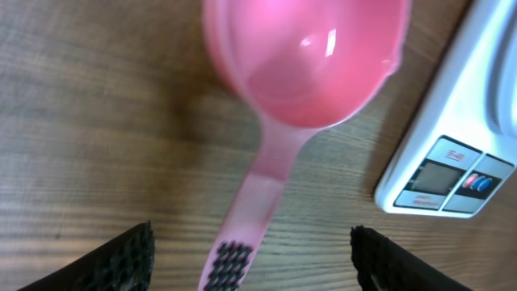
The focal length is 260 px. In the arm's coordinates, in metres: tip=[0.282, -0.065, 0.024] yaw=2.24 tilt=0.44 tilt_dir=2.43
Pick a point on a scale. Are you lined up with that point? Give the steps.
Scale: at (452, 162)
Where the gripper would land: (249, 228)
Error right in the picture ≈ 0.158 m
Error up in the picture ≈ -0.008 m (measured parallel to the ground, though from here the point appears above the landing spot)
Picture right, in the arm's axes = (cos(yaw), sin(yaw)) = (cos(2.24), sin(2.24)) = (-0.620, 0.784)
Picture up, in the arm's axes = (-sin(yaw), cos(yaw)) = (-0.784, -0.620)
Move = error right × picture right + error up × picture up = 0.158 × (-0.620, 0.784) + (-0.008) × (-0.784, -0.620) = (-0.092, 0.129) m
Goal = tip + move = (0.282, -0.065) + (-0.092, 0.129) = (0.190, 0.064) m
Distance to move = √((-0.092)² + 0.129²) = 0.158 m
Lined up (within 0.02 m)? 0.158 ≥ 0.02, so no
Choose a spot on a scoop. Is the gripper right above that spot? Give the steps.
Scoop: at (303, 56)
Where the gripper would land: (249, 228)
Error right in the picture ≈ 0.038 m
Error up in the picture ≈ 0.062 m
Picture right, in the arm's axes = (cos(yaw), sin(yaw)) = (cos(2.24), sin(2.24)) = (-0.620, 0.784)
Picture up, in the arm's axes = (-sin(yaw), cos(yaw)) = (-0.784, -0.620)
Move = error right × picture right + error up × picture up = 0.038 × (-0.620, 0.784) + 0.062 × (-0.784, -0.620) = (-0.072, -0.009) m
Goal = tip + move = (0.282, -0.065) + (-0.072, -0.009) = (0.210, -0.074) m
Distance to move = √((-0.072)² + (-0.009)²) = 0.073 m
Lined up (within 0.02 m)? 0.073 ≥ 0.02, so no
